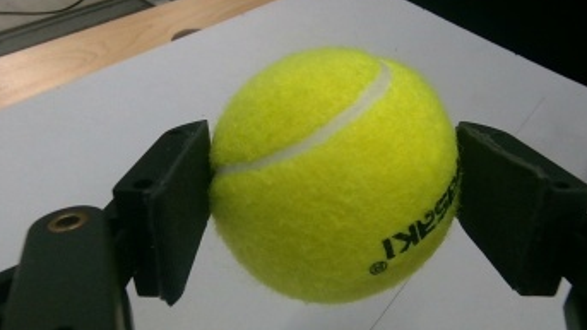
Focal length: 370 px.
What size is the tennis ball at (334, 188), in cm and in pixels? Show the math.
Real span ≈ 5.4 cm
Opposite edges: (334, 48), (334, 301)
Span in the image = 301 - 48 = 253 px
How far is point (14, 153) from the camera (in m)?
0.252
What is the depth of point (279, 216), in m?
0.071
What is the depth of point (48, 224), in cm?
7.0
